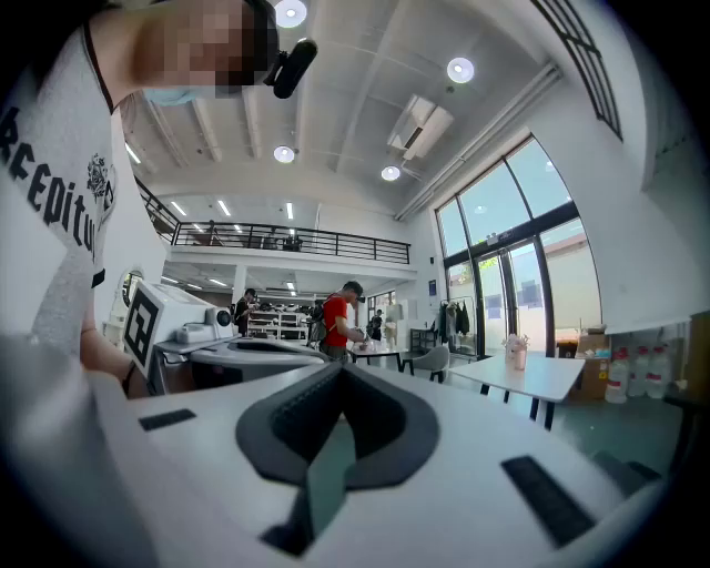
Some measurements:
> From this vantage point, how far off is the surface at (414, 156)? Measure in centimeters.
Depth: 378.3 cm.
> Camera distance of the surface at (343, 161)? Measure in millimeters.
It's 4345 mm away.
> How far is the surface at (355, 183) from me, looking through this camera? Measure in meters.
I'd estimate 5.029 m.
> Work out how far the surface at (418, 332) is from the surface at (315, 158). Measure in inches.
approx 239.1 in
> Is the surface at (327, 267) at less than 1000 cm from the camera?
Yes
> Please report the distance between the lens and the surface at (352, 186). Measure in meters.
Roughly 5.018 m.
